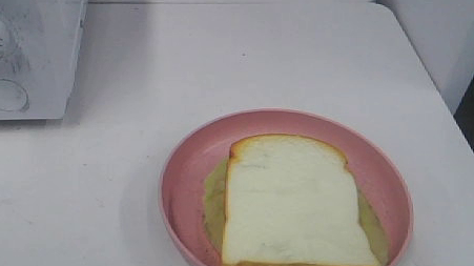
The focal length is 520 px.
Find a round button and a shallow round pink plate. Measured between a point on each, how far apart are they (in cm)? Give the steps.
Round button: at (5, 94), depth ~ 47.8 cm
Shallow round pink plate: at (194, 159), depth ~ 48.1 cm
Offset in the image plane ~ 18.0 cm
Depth offset = 48.1 - 47.8 = 0.3 cm
Total distance = sqrt(offset in the image plane**2 + depth offset**2) = sqrt(18.0**2 + 0.3**2) = 18.0 cm
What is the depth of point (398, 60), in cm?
62.5
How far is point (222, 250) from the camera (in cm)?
37.4
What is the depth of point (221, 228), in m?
0.406
